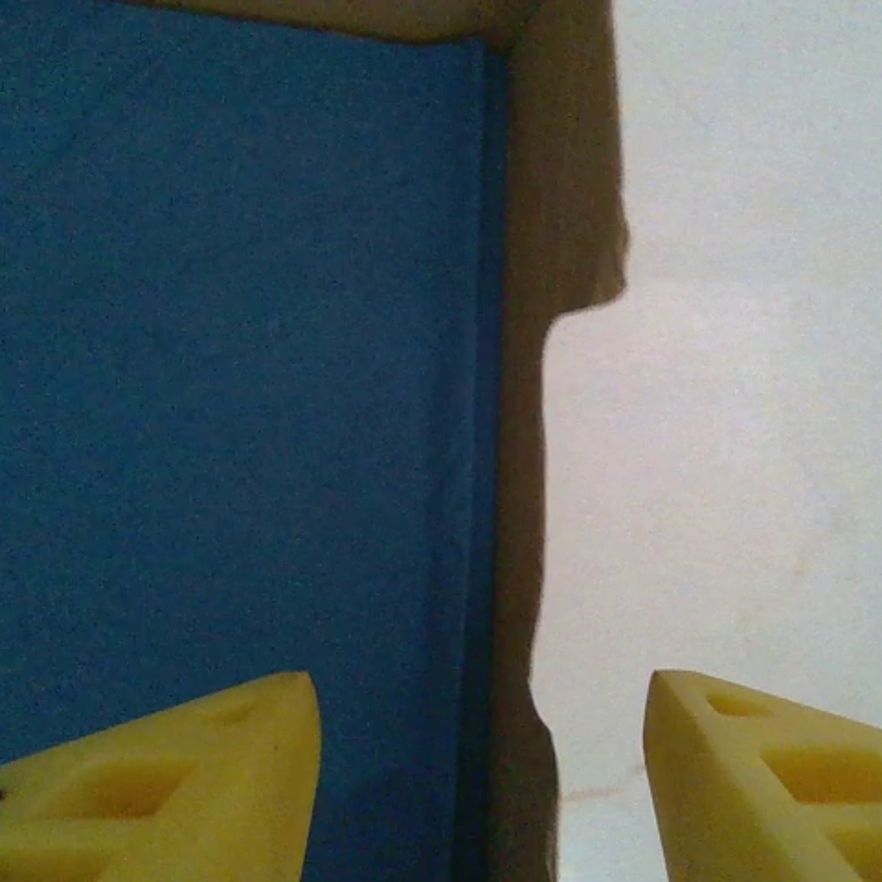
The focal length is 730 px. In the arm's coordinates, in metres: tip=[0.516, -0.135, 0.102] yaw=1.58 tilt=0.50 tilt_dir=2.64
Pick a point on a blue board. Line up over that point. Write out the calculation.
Blue board: at (157, 368)
Where the gripper would land: (401, 591)
Offset right in the picture ≈ -0.051 m
Offset up in the picture ≈ 0.049 m
Picture right, in the arm's axes = (cos(yaw), sin(yaw)) = (cos(1.58), sin(1.58)) = (-0.009, 1.000)
Picture up, in the arm's axes = (-sin(yaw), cos(yaw)) = (-1.000, -0.009)
Move = offset right * picture right + offset up * picture up = -0.051 * (-0.009, 1.000) + 0.049 * (-1.000, -0.009) = (-0.049, -0.051) m
New position = tip + move = (0.516, -0.135) + (-0.049, -0.051) = (0.467, -0.186) m
Distance to move = sqrt((-0.049)^2 + (-0.051)^2) = 0.071 m
Lined up before the move (within 0.02 m)? 0.071 >= 0.02, so no
